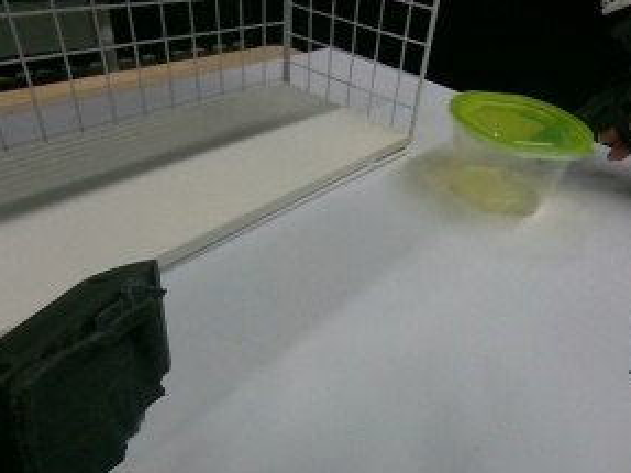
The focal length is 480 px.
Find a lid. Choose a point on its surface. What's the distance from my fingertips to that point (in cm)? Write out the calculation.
Where the fingertips would meet: at (399, 291), depth ~ 11.2 cm
Lid: at (519, 124), depth ~ 35.9 cm
Forward = object depth - fingertip depth = 35.9 - 11.2 = 24.7 cm
Right of the fingertips ~ 11.5 cm
Down from the fingertips ~ -11.2 cm
Straight-line distance = sqrt(forward**2 + right**2 + down**2) = sqrt(24.7**2 + 11.5**2 + (-11.2)**2) = 29.5 cm
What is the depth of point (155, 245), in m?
0.258
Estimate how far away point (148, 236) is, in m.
0.262
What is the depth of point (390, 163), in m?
0.397
